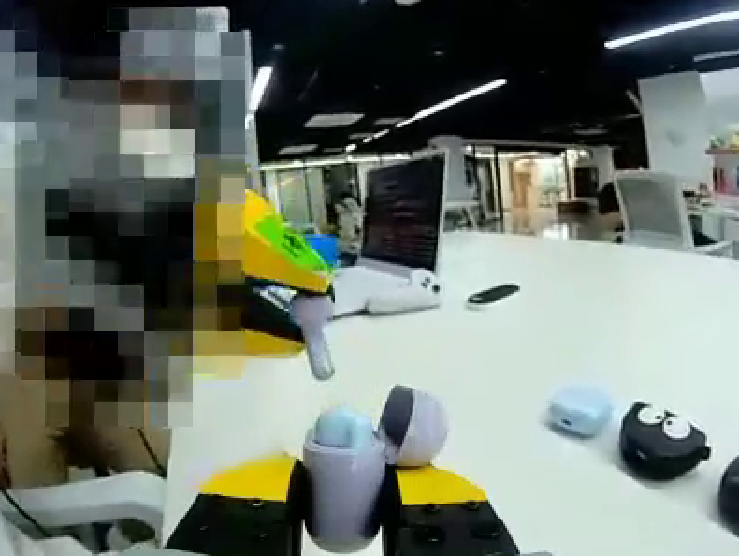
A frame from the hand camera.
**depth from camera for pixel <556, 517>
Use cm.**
Approximately 18.3 cm.

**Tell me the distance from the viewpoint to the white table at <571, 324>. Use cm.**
Approximately 48.3 cm.

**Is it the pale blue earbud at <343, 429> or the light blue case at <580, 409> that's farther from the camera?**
The light blue case.

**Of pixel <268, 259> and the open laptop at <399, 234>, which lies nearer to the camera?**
Pixel <268, 259>.

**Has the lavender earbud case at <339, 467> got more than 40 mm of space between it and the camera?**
Yes.

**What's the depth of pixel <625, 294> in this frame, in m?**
Approximately 0.570 m.

